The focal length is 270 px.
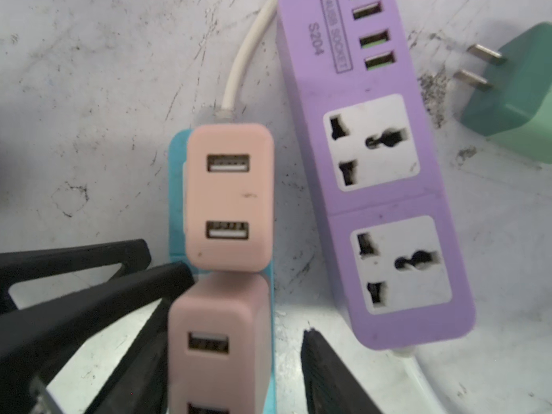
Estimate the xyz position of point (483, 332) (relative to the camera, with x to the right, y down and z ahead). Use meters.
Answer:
(0.101, 0.058, 0.155)

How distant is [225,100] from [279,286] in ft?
0.337

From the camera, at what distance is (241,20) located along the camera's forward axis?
0.494ft

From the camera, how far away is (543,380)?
6.13 inches

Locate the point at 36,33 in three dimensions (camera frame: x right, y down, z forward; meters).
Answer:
(-0.157, -0.106, 0.148)

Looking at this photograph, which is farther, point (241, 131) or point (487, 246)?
point (487, 246)

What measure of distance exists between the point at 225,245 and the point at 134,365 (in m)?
0.042

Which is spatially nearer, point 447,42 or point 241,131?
point 241,131

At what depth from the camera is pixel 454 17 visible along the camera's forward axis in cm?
15.3

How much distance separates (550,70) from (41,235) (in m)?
0.270

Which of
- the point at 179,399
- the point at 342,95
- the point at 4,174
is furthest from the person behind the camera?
the point at 4,174

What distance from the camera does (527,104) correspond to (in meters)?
0.128

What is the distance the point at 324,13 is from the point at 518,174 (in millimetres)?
123

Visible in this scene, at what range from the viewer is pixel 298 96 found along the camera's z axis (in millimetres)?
125

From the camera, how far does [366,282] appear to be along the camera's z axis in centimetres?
12.3

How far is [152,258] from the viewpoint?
15.1 cm

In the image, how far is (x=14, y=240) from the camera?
0.149m

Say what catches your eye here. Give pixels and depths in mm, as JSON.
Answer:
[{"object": "purple socket strip", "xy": [381, 168], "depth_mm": 122}]
